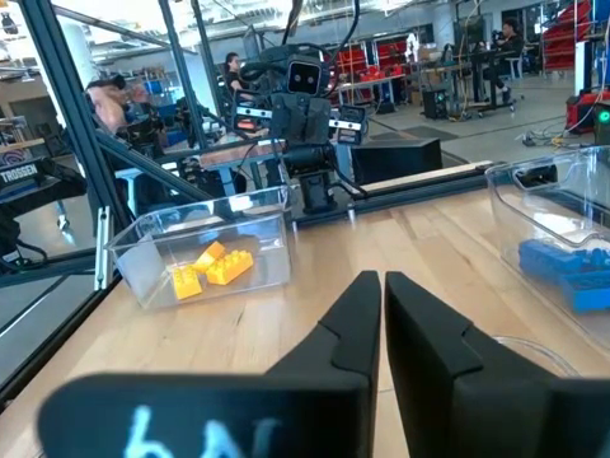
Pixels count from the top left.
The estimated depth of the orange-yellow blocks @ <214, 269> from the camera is 0.542 m.
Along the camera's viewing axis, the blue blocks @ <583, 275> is 0.367 m out.
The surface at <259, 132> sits 0.580 m from the camera.
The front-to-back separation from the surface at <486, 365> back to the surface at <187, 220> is 0.586 m.
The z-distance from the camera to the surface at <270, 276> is 0.551 m.
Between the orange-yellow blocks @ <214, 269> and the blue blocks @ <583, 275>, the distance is 0.420 m.
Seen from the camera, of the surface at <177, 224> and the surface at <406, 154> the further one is the surface at <406, 154>.
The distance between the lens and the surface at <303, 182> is 0.748 m.
